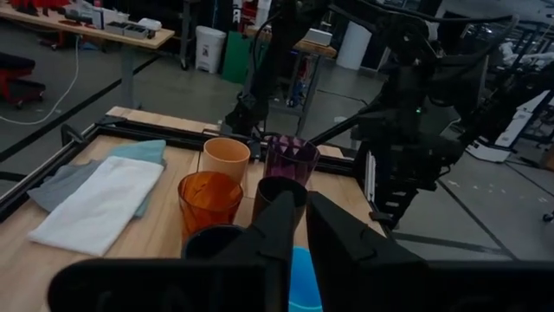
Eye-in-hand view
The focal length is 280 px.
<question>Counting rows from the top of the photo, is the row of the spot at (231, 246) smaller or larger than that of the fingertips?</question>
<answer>larger</answer>
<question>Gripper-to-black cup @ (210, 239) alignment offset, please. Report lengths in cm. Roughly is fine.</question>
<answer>left by 10 and down by 17</answer>
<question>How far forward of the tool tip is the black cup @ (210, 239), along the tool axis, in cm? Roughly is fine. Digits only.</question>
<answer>21</answer>
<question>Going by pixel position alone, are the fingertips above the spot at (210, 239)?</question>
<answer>yes</answer>
